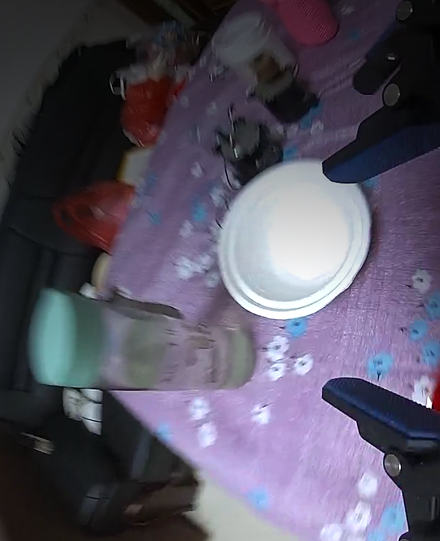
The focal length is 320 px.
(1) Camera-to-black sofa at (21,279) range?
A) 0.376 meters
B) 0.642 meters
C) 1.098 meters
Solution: C
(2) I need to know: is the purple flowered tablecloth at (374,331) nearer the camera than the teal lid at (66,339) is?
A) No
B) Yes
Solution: A
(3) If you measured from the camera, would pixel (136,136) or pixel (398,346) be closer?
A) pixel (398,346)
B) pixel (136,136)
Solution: A
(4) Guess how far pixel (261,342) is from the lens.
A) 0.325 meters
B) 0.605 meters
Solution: A
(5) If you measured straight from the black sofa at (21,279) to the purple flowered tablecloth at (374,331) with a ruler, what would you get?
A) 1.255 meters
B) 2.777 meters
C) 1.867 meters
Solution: A
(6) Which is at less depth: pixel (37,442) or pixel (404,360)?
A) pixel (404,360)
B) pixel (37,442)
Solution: A
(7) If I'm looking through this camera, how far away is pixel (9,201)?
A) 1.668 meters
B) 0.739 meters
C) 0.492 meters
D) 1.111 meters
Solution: D
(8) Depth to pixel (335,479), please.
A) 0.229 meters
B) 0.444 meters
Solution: A
